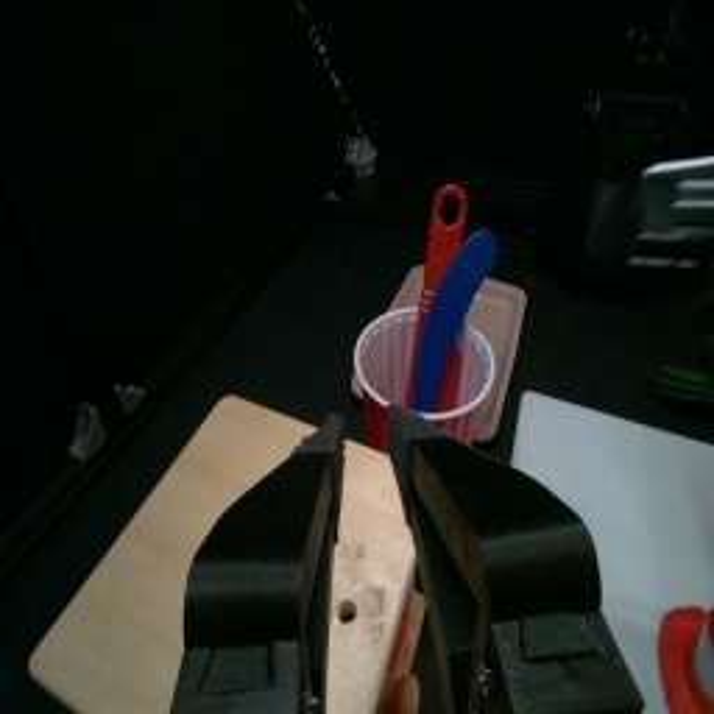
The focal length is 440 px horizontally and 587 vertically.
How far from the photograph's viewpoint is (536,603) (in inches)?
2.80

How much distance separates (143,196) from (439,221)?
0.288 m

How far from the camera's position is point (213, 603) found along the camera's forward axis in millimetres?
70

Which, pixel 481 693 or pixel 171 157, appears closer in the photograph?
pixel 481 693

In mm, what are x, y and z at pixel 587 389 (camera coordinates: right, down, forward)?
(233, 20, 444)

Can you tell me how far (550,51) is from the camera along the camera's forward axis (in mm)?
669

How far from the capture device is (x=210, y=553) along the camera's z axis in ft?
0.244

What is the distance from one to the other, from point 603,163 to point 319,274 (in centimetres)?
38.2

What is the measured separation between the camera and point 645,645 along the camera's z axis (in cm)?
28.9

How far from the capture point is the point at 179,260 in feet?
1.570

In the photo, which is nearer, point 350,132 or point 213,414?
point 213,414

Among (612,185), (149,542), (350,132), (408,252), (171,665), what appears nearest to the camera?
(171,665)

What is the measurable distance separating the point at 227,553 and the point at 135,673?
0.508ft

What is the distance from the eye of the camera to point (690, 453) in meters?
0.385

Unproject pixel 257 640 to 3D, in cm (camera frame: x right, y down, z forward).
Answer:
(-1.6, 3.3, 7.0)

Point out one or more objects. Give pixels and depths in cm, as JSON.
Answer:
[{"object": "red cup", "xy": [380, 363], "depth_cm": 34.7}]

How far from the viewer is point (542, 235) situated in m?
0.602

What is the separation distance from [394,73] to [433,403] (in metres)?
0.615
